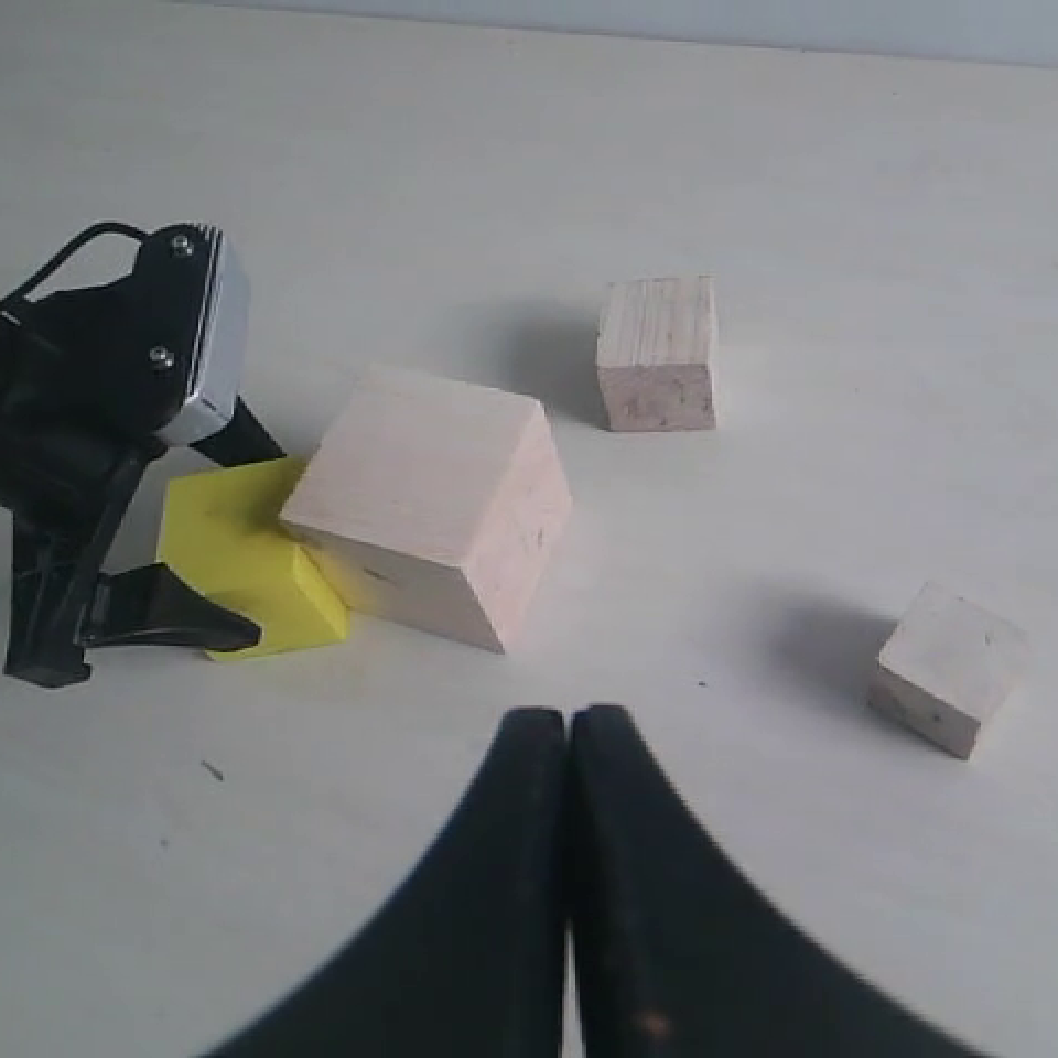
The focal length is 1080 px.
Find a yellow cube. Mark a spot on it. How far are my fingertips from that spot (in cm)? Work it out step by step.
Where the fingertips would meet: pixel (567, 791), depth ≈ 12.0 cm
Yellow cube: pixel (228, 545), depth ≈ 44.1 cm
Forward = object depth − fingertip depth = 44.1 − 12.0 = 32.1 cm
Right of the fingertips ≈ -13.3 cm
Down from the fingertips ≈ -1.0 cm
Distance = √(forward² + right² + down²) = √(32.1² + (-13.3)² + (-1.0)²) = 34.8 cm
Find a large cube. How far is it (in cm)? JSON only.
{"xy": [433, 501], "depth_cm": 40.9}
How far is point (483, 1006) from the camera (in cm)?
6.5
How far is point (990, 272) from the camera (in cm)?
51.8
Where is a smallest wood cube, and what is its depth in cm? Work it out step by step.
Position in the image: (657, 336)
Edges: (656, 281), (656, 430)
Size in pixels = 430 − 281 = 149 px
Physical size ≈ 6.8 cm
Distance from the camera = focal length × physical size / size in pixels = 1080 × 6.8 / 149 = 49.3 cm
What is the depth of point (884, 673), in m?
0.386
